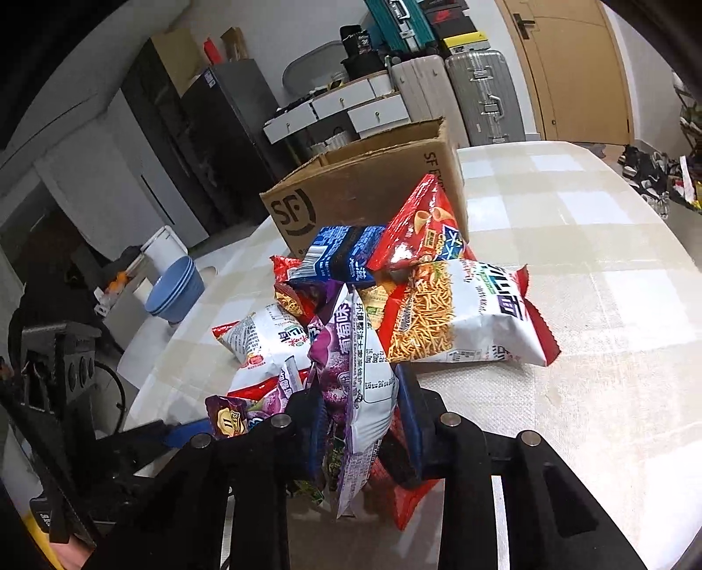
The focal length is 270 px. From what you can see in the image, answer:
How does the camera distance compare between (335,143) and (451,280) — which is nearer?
(451,280)

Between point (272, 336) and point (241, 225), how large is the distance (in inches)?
107.86

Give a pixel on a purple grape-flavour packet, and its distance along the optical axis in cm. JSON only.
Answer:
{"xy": [356, 374], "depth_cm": 9.1}

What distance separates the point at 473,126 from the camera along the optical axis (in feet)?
4.172

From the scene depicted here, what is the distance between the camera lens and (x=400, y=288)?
0.177 m

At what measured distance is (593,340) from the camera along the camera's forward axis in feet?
0.431

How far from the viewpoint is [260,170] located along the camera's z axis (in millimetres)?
1911

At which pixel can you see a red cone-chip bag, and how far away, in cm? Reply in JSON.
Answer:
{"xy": [421, 228], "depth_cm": 17.2}

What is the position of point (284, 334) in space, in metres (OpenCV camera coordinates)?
(-0.057, 0.022, 0.191)

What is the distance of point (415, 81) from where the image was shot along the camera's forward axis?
45.76 inches

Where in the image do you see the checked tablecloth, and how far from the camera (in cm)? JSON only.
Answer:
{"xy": [592, 307], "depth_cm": 14.6}

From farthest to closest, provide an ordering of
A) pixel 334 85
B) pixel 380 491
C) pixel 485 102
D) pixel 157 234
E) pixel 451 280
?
pixel 334 85 > pixel 485 102 > pixel 157 234 > pixel 451 280 > pixel 380 491

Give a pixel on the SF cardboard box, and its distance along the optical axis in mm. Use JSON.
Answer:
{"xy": [373, 193], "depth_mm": 226}

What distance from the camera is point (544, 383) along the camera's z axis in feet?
0.430

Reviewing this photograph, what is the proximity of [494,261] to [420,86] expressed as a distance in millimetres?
1598

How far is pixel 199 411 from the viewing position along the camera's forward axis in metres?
0.225

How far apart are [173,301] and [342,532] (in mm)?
566

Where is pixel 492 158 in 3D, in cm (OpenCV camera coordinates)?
(22.5, -25.4, 38.2)

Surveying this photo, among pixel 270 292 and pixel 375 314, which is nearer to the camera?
pixel 375 314

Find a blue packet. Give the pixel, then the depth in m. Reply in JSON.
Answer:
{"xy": [340, 254], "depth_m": 0.177}

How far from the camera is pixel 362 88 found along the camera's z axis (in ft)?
4.194

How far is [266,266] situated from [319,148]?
167.4 centimetres
